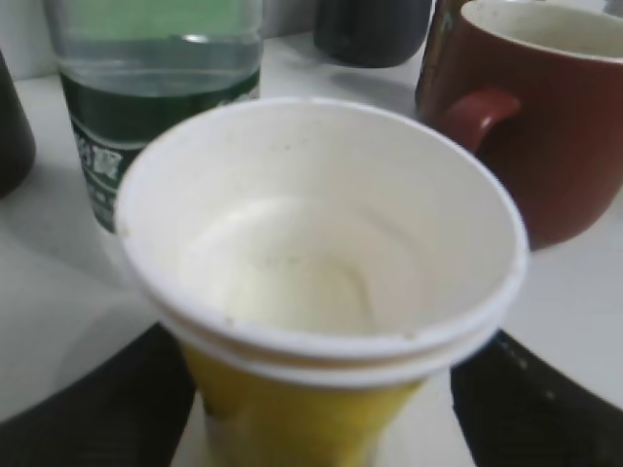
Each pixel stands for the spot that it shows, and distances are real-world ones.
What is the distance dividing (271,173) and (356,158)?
21 millimetres

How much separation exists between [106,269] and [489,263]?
0.141 m

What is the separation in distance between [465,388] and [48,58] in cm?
31.7

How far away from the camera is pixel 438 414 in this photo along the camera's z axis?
14.1 cm

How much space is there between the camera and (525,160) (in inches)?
7.01

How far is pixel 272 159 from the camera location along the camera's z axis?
0.367 feet

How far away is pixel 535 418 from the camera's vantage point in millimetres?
80

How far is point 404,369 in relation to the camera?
0.217 feet

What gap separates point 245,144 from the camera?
10.7 centimetres

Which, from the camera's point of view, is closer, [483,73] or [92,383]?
[92,383]

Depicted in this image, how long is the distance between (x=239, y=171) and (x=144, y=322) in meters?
0.079

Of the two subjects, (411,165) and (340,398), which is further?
(411,165)

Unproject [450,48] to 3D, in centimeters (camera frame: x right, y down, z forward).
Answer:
(5.6, -6.9, 19.6)

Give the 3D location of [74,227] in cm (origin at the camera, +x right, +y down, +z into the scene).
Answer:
(-9.6, 0.4, 19.6)

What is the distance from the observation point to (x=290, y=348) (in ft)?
0.206

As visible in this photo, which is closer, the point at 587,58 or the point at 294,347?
the point at 294,347

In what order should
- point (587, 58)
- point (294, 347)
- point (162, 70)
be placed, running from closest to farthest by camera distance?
point (294, 347) < point (162, 70) < point (587, 58)

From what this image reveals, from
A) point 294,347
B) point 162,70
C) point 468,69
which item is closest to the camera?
point 294,347

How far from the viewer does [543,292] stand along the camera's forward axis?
18.6 cm

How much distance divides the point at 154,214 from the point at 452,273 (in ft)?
0.193

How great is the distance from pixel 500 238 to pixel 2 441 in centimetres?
8.5

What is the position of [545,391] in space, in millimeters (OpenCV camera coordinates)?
(38, 28, 79)

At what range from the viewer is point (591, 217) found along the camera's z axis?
0.652ft
